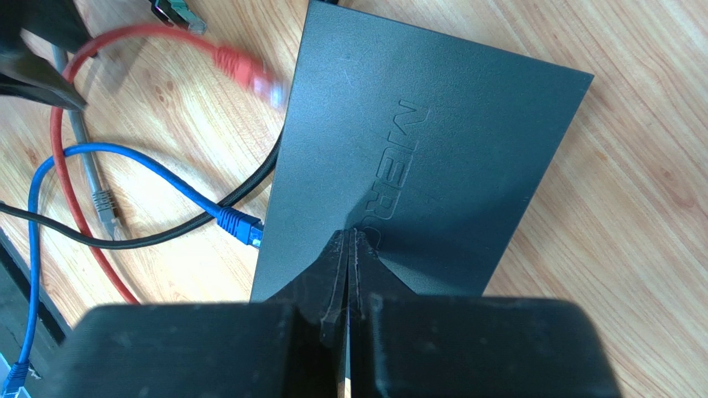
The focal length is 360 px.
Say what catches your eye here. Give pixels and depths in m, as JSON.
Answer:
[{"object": "loose red plug", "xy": [246, 72], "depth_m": 0.184}, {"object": "blue plug", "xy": [240, 225], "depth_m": 0.185}]

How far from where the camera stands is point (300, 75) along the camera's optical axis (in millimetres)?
139

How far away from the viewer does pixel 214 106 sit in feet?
0.65

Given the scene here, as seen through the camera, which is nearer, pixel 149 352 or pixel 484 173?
pixel 149 352

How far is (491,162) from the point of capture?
0.12 meters

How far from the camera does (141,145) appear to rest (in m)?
0.23

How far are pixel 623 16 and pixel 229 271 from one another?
230 mm

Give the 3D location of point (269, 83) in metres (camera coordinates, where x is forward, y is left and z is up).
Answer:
(0.181, 0.041, 0.058)

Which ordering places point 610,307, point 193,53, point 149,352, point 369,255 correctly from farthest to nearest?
point 193,53
point 610,307
point 369,255
point 149,352

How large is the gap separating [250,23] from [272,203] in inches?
3.64

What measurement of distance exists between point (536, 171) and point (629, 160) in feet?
0.14

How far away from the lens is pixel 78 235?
0.27 metres

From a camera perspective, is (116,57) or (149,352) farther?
(116,57)

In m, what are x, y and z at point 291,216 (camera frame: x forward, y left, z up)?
(0.158, 0.026, -0.008)

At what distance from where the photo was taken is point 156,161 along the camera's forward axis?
0.712 feet

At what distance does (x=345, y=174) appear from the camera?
0.469ft

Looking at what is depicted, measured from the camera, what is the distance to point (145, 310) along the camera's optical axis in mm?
34

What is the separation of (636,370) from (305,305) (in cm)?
15.3
